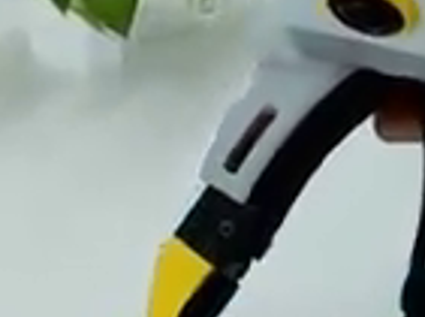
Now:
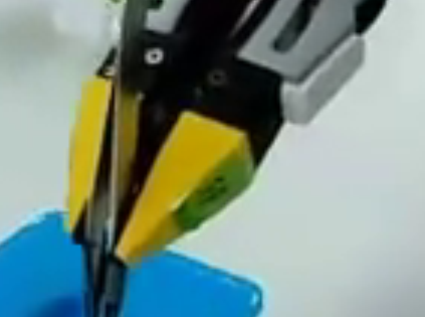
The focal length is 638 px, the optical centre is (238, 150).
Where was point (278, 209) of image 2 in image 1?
[328, 254]
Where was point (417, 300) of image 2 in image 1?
out of view
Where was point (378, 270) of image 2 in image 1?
out of view
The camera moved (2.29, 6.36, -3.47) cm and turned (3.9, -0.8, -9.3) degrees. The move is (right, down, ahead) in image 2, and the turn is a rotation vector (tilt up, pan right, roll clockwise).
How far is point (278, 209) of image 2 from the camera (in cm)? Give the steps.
In image 1: (328, 254)
Lens distortion: small
Without the rotation = (328, 254) rotated by (-3.9, 0.8, 9.3) degrees = (317, 313)
Disparity in y = 313 − 209 = 104 px
Pixels from centre = 313 − 150 = 163 px
Depth = (focal length × move down − pixels from centre × move ahead) ÷ disparity = (638 × 6.36 − 163 × (-3.47)) ÷ 104 = (4057.68 − (-565.61)) ÷ 104 = 4623.29 ÷ 104 = 44.5 cm
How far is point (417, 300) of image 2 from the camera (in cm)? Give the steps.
In image 1: out of view, so can't triangulate
Estimated depth ≈ 35.4 cm
